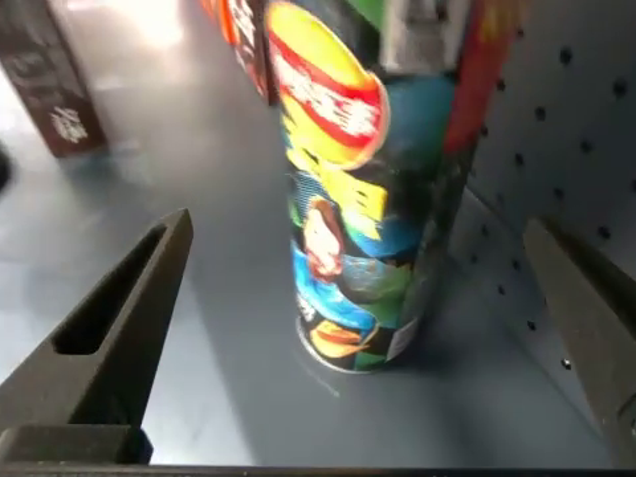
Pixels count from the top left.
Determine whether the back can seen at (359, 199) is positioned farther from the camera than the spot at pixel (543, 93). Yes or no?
no
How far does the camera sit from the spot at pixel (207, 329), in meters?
0.252m
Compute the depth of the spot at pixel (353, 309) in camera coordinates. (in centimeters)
17.7cm
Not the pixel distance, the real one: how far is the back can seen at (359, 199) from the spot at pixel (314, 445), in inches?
5.6in
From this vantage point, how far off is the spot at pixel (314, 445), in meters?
0.215m
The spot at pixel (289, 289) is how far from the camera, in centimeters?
27.1cm
